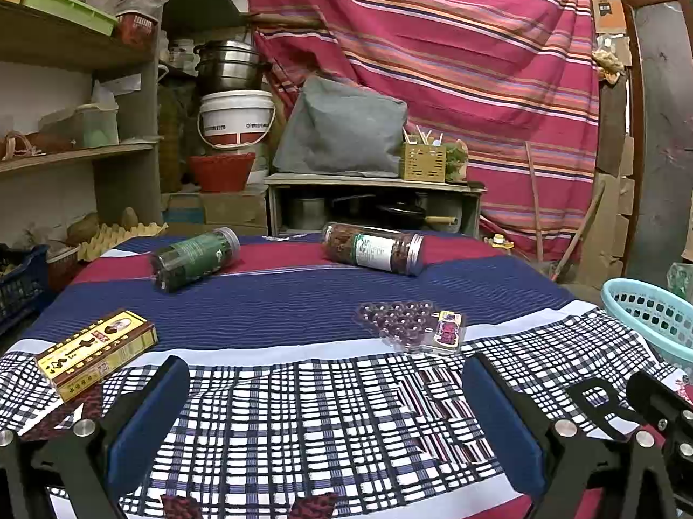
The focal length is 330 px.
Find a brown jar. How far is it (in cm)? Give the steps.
Pixel: (370, 247)
Opposite edges: (369, 267), (375, 227)
Size in pixels = √((375 - 369)² + (267 - 227)²) = 40 px
Physical size ≈ 5.6 cm
Depth = focal length × physical size / size in pixels = 330 × 5.6 / 40 = 46.2 cm
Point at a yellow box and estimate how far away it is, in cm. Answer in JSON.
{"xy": [95, 351], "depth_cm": 23.6}
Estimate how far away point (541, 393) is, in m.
0.21
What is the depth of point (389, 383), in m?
0.25
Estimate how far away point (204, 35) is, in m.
1.19
